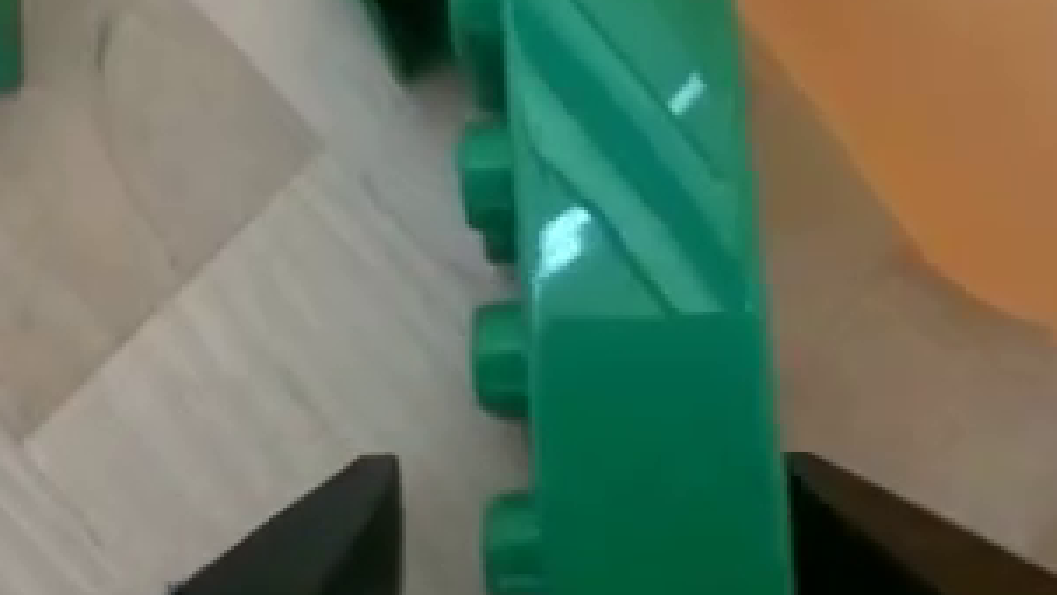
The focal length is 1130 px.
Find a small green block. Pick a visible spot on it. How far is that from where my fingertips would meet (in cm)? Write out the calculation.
Where the fingertips would meet: pixel (580, 496), depth: about 10.9 cm
Small green block: pixel (642, 544), depth: about 7.9 cm
Ahead = object depth - fingertip depth = 7.9 - 10.9 = -3.0 cm
Right of the fingertips: about 0.2 cm
Down from the fingertips: about -0.2 cm
Straight-line distance = sqrt(ahead^2 + right^2 + down^2) = sqrt((-3.0)^2 + 0.2^2 + (-0.2)^2) = 3.0 cm
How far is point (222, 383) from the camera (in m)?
0.12
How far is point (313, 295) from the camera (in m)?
0.12
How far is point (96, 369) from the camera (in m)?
0.12
